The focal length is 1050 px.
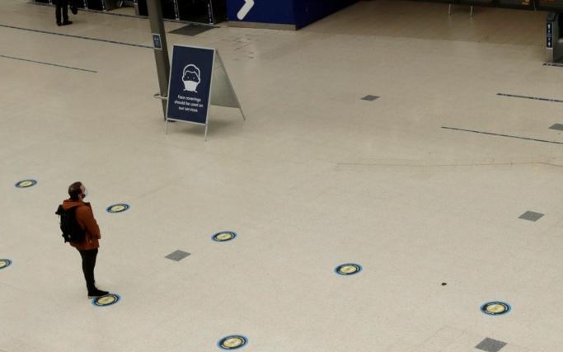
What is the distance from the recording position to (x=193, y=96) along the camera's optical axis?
1452cm

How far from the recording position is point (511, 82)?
50.7 feet

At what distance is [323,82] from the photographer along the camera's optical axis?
16.4m

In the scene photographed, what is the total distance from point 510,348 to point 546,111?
6138mm

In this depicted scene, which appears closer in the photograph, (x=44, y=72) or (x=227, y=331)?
(x=227, y=331)

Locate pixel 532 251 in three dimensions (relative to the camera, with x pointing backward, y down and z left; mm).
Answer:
(-10348, 747, -2503)

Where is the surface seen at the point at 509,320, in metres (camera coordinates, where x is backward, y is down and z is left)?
(-9.12, 1.27, -2.01)

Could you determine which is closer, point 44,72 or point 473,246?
point 473,246

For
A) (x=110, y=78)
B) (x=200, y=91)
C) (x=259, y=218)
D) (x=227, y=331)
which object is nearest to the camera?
(x=227, y=331)

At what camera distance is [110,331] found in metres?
9.66

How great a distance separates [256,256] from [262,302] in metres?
1.01

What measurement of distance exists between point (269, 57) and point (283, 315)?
917 cm

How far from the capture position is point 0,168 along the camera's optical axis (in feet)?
46.2

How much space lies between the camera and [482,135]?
1349cm

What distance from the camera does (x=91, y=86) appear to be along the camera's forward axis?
56.8 ft

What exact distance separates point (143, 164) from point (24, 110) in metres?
3.60

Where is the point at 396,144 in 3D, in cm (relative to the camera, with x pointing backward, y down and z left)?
(-1346, -40, -148)

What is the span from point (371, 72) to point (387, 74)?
0.30 metres

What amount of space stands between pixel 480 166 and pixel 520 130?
1.31m

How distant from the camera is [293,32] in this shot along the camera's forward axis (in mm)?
19705

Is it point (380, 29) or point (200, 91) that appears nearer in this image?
point (200, 91)

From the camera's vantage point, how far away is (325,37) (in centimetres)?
1906

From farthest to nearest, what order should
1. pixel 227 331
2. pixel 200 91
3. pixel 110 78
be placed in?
pixel 110 78
pixel 200 91
pixel 227 331
